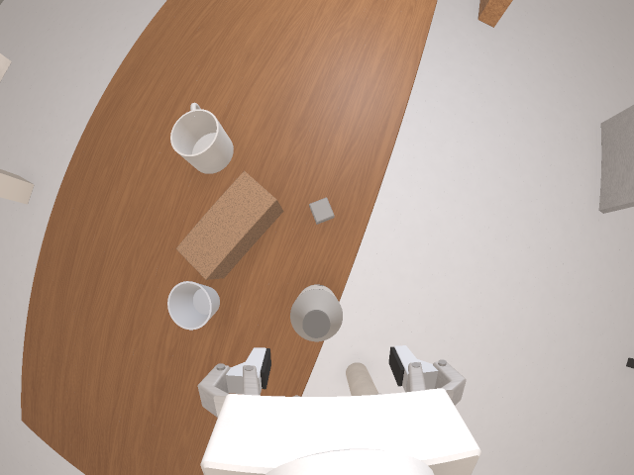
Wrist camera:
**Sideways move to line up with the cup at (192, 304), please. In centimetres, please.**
Estimate: 23 centimetres left.

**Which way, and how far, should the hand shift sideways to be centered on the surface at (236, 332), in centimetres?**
About 15 centimetres left, I think.

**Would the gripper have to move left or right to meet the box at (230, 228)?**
Left!

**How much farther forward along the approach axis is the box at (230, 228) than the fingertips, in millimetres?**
Looks like 285 millimetres.

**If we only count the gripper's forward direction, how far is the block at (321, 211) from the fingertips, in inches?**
Looks like 14 inches.

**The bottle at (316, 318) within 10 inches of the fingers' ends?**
Yep.

